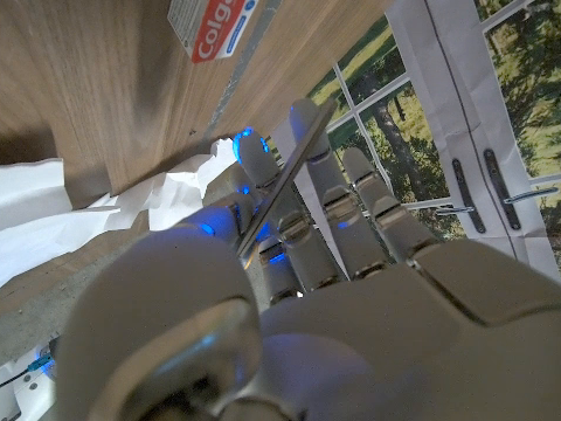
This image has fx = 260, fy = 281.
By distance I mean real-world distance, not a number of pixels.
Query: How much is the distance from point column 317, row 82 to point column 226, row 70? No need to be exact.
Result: about 31 centimetres
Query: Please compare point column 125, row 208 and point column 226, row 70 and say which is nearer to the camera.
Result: point column 226, row 70
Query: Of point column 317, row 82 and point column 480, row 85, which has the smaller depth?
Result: point column 480, row 85
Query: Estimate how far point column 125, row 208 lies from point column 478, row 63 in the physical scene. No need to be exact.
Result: about 51 centimetres
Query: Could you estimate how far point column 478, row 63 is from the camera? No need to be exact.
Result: about 33 centimetres
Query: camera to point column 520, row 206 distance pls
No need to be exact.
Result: about 35 centimetres
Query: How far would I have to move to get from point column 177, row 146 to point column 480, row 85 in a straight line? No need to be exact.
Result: about 42 centimetres
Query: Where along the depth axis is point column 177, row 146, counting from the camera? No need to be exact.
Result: about 37 centimetres
